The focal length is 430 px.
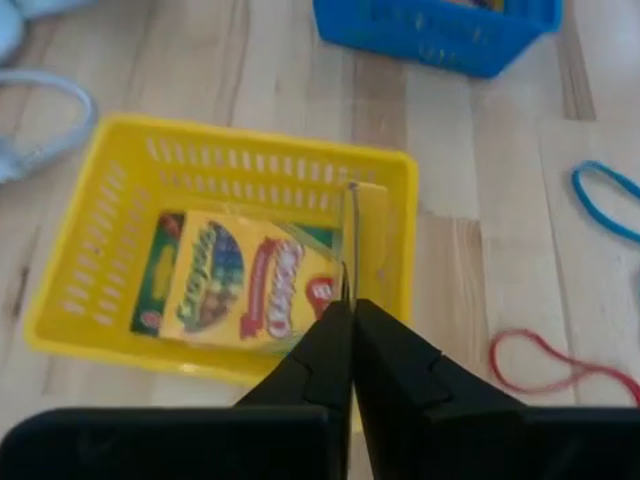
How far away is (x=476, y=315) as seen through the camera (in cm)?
24.0

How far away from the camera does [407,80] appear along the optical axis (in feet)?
0.974

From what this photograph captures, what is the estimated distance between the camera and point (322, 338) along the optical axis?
0.081m

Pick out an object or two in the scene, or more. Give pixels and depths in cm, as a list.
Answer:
- crayon box (240,279): 22.5 cm
- yellow bin (114,187): 21.1 cm

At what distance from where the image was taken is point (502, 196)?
0.879ft

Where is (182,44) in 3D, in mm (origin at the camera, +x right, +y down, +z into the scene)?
(-96, -135, 298)

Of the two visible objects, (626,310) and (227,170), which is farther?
(626,310)

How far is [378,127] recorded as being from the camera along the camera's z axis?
0.282 m

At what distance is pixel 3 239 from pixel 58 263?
0.291 ft

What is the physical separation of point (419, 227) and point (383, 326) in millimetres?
176

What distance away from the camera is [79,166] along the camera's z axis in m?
0.258

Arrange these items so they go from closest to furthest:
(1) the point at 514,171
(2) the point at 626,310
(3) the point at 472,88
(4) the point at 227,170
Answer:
1. (4) the point at 227,170
2. (2) the point at 626,310
3. (1) the point at 514,171
4. (3) the point at 472,88

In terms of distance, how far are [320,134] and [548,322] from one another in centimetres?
17.4

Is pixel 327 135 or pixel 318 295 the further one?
pixel 327 135

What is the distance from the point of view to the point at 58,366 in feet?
0.709

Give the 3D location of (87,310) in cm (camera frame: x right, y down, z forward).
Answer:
(-10.9, 3.3, 19.9)

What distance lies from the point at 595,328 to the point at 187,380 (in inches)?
8.80

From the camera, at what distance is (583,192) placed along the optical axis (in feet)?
0.882
